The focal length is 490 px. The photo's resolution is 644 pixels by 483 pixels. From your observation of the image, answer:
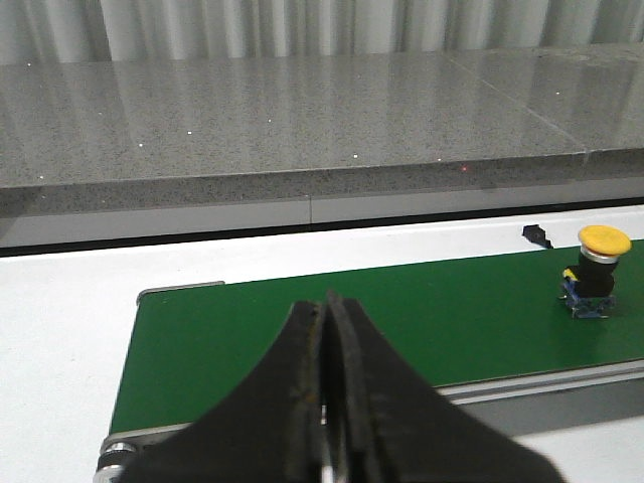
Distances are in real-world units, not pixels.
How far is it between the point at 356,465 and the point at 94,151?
2.276ft

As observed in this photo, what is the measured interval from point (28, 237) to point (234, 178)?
275 mm

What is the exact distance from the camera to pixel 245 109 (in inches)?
32.64

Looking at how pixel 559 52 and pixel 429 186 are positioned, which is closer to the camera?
pixel 429 186

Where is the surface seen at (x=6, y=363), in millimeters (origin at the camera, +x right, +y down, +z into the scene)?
(-302, 138, 474)

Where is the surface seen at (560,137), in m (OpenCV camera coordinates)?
(0.336, -0.115, 0.702)

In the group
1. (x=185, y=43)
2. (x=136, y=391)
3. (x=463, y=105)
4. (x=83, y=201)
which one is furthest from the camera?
(x=185, y=43)

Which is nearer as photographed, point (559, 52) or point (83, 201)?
point (83, 201)

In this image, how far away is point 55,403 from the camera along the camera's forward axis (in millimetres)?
436

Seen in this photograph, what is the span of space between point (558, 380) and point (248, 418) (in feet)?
1.223

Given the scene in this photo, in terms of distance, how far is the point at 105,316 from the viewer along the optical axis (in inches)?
20.97

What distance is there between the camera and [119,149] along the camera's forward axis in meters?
0.682

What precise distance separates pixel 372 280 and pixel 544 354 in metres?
0.158

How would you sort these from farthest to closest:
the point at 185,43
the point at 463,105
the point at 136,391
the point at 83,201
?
the point at 185,43, the point at 463,105, the point at 83,201, the point at 136,391

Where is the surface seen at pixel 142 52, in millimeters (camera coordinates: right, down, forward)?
(-411, -379, 1133)

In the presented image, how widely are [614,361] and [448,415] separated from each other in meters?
0.379

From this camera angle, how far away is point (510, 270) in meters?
0.480

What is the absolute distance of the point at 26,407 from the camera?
432 mm

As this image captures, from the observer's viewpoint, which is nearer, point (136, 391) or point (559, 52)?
point (136, 391)

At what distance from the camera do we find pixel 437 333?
1.345ft

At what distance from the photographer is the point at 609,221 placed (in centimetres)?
68.6

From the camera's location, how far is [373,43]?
3.786 ft

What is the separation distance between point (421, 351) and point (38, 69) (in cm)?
104.4
